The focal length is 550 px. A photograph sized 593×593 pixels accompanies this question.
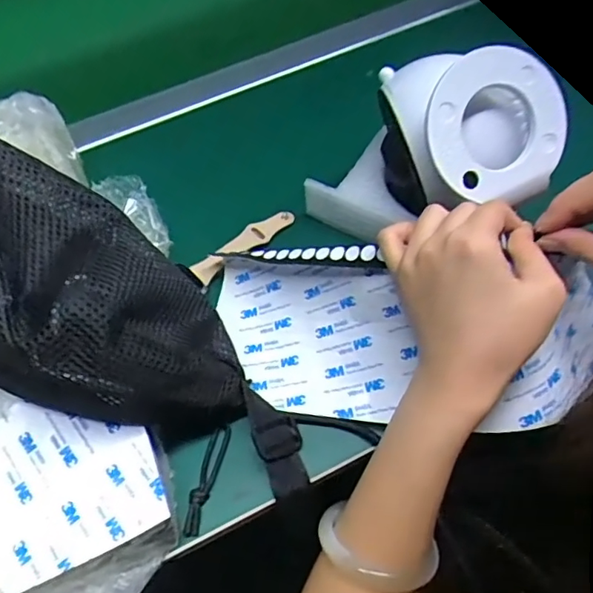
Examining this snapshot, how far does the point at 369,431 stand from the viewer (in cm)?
33.4

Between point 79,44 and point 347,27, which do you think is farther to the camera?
point 79,44

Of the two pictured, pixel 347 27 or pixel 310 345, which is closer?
pixel 310 345

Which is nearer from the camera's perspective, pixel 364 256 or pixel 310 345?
pixel 364 256

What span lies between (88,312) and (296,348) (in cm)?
14.9

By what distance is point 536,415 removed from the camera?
29.8 cm

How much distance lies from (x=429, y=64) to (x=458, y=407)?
9.01 inches

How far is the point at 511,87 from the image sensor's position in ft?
1.04

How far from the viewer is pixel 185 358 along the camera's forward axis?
28.6 cm

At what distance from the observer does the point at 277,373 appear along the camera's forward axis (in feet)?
1.18

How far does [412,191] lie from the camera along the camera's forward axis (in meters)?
0.38

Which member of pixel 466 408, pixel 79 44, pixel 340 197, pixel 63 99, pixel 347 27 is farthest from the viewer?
pixel 63 99

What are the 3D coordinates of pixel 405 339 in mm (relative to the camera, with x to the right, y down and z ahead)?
(65, 25, 329)

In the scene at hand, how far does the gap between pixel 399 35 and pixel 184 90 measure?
23.1cm

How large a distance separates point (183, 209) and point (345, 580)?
49.7cm

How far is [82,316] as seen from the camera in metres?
0.25

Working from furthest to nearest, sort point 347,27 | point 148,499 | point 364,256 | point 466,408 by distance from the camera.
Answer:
point 347,27 > point 364,256 > point 148,499 > point 466,408

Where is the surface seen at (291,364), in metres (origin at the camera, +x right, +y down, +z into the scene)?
(-0.003, 0.044, 0.361)

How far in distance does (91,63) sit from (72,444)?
0.88 m

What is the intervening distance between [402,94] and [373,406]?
0.635ft

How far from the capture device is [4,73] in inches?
40.65

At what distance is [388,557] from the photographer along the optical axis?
10.71 inches

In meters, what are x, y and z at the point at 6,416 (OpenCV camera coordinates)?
(-0.167, 0.069, 0.318)
